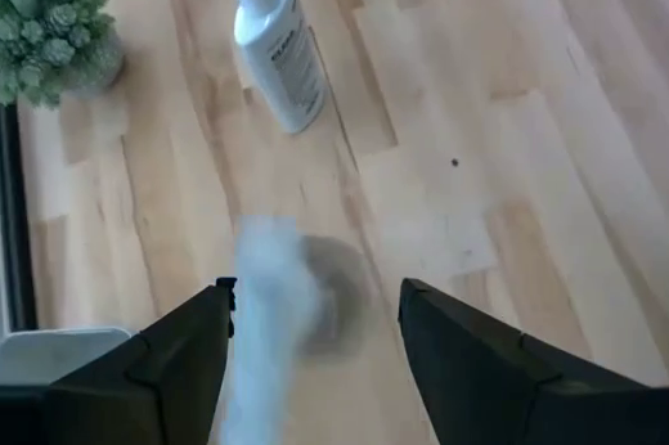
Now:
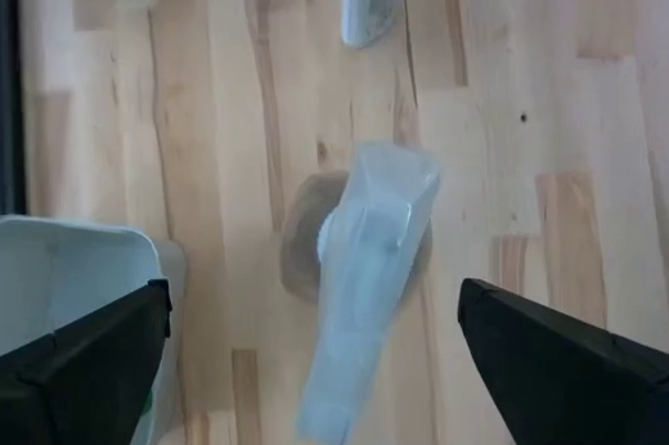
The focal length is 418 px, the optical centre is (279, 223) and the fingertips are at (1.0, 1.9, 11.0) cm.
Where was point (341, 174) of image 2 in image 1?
[301, 241]
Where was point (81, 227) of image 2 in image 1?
[78, 332]
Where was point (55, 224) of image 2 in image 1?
[56, 333]
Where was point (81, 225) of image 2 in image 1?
[79, 331]
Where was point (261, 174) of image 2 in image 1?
[231, 255]
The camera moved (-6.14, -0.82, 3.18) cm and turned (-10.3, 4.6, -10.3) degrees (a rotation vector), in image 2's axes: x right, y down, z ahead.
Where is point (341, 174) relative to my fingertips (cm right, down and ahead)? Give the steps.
Same point in image 1: (301, 241)
Lens distortion: small
Without the rotation = (301, 241) rotated by (10.3, -4.6, 10.3) degrees = (271, 167)
Shift in x = 271 - 341 = -70 px
Pixels from centre = 271 - 279 = -8 px
Depth = (focal length * move right - pixels from centre * move ahead) / shift = (418 * (-6.14) - (-8) * 3.18) / (-70) = (-2566.52 - (-25.44)) / (-70) = -2541.08 / (-70) = 36.3 cm
Right of the camera = (x - centre x) * depth / focal length = (341 - 279) * 36.3 / 418 = 5.4 cm
Down from the camera = (y - centre y) * depth / focal length = (174 - 223) * 36.3 / 418 = -4.3 cm
From the fingertips = (right, down, depth) - fingertips = (5.4, -4.3, 36.3) - (1.0, 1.9, 11.0) = (4.4, -6.2, 25.3) cm
Would the fingertips close on that exact spot? no
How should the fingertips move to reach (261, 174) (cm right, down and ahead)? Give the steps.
Same point in image 1: (231, 255)
Lens distortion: small
Without the rotation = (231, 255) rotated by (10.3, -4.6, 10.3) degrees = (198, 168)
Shift in x = 198 - 261 = -63 px
Pixels from centre = 198 - 279 = -81 px
Depth = (focal length * move right - pixels from centre * move ahead) / shift = (418 * (-6.14) - (-81) * 3.18) / (-63) = (-2566.52 - (-257.58)) / (-63) = -2308.94 / (-63) = 36.6 cm
Right of the camera = (x - centre x) * depth / focal length = (261 - 279) * 36.6 / 418 = -1.6 cm
Down from the camera = (y - centre y) * depth / focal length = (174 - 223) * 36.6 / 418 = -4.3 cm
From the fingertips = (right, down, depth) - fingertips = (-1.6, -4.3, 36.6) - (1.0, 1.9, 11.0) = (-2.6, -6.2, 25.6) cm
Would the fingertips close on that exact spot? no
